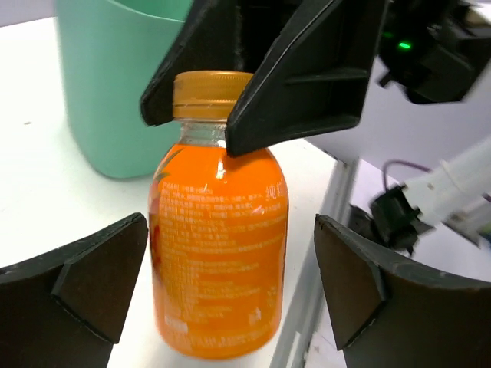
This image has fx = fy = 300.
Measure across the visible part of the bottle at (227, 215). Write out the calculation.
Real span ≈ 5.7 cm
Edges: (149, 215), (287, 215)
Apparent span = 287 - 149 = 138 px
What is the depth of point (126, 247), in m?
0.124
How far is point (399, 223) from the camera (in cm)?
44.6
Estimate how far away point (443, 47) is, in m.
0.207
